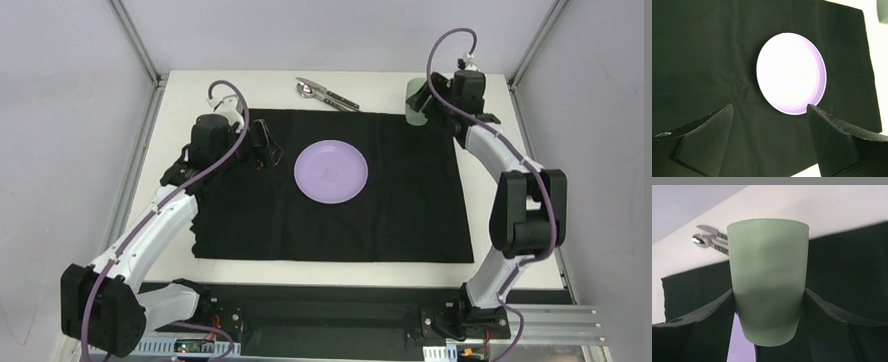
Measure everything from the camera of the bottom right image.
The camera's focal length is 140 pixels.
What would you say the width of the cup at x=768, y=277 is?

Roughly 63 millimeters.

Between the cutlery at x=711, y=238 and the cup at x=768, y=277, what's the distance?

376 millimeters

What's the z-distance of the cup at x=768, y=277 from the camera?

Around 105 millimeters.

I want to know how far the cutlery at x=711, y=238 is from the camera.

421 millimeters, roughly.

